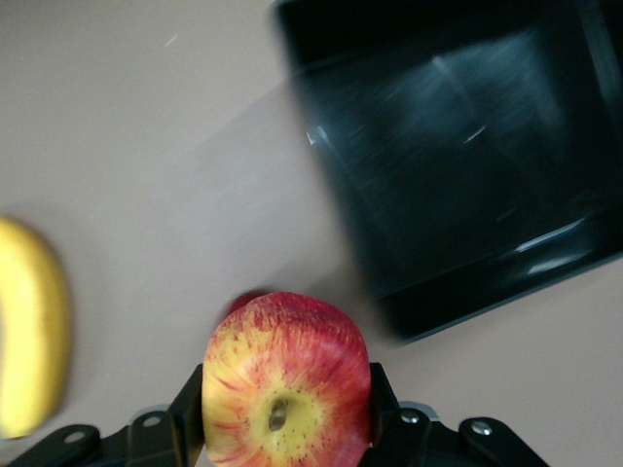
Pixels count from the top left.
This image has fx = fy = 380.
How far is the small red-and-yellow apple near (286, 379) away from the black box near (467, 146), in cm? about 30.0 centimetres
Distance, point (156, 175) to the yellow banana near (30, 331), in cm? about 15.3 centimetres
What's the range from the camera to the small red-and-yellow apple near (286, 379), in cm? about 12.5 centimetres
Has point (502, 292) got more than 84 centimetres of space between it and the camera? Return a boolean. false
